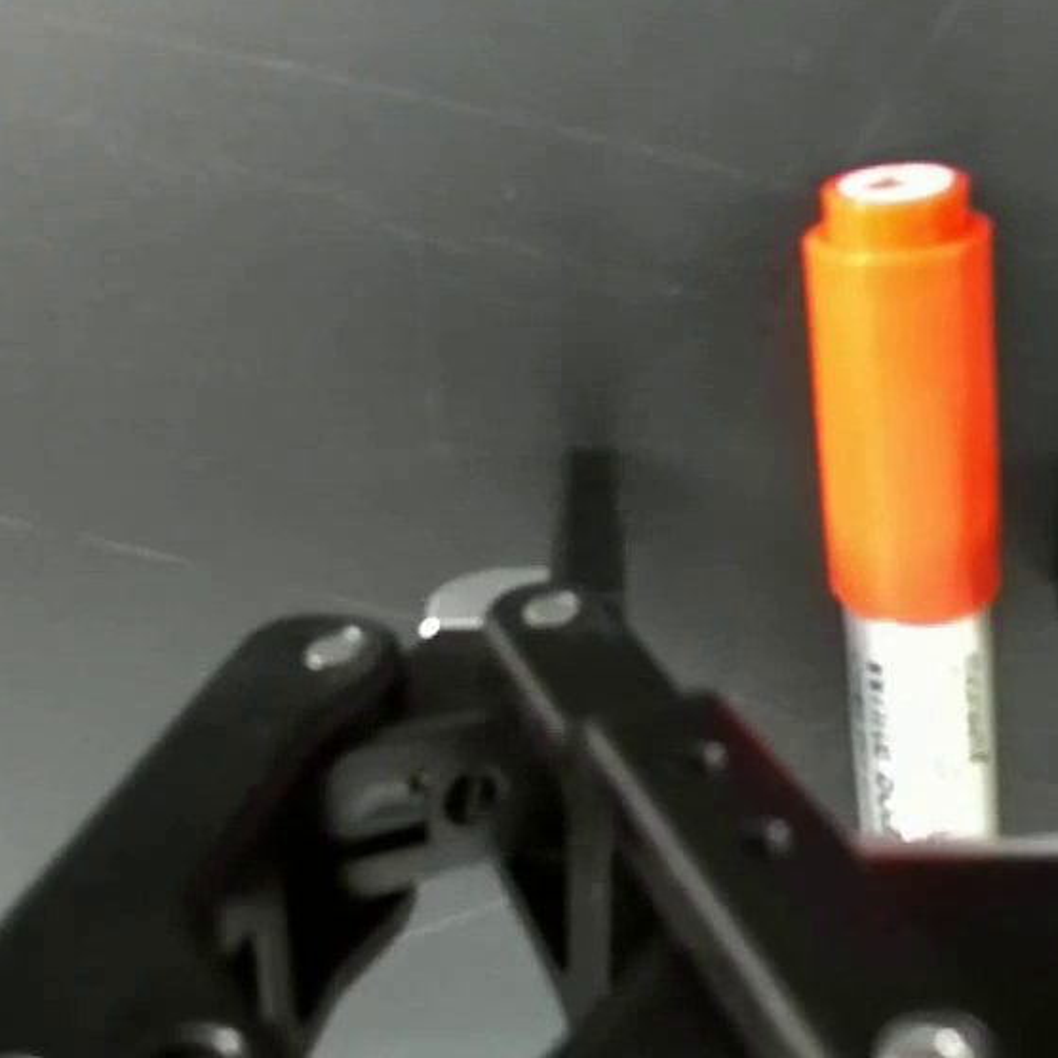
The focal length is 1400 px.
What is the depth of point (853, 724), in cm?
18.3
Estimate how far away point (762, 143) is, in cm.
15.6
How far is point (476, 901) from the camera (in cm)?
19.8
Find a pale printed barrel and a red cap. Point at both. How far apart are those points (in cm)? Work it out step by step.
Pale printed barrel: at (925, 725), depth: about 16.4 cm
Red cap: at (902, 392), depth: about 14.7 cm
Offset in the image plane: about 4.0 cm
Depth offset = 16.4 - 14.7 = 1.7 cm
Distance = sqrt(offset in the image plane^2 + depth offset^2) = sqrt(4.0^2 + 1.7^2) = 4.3 cm
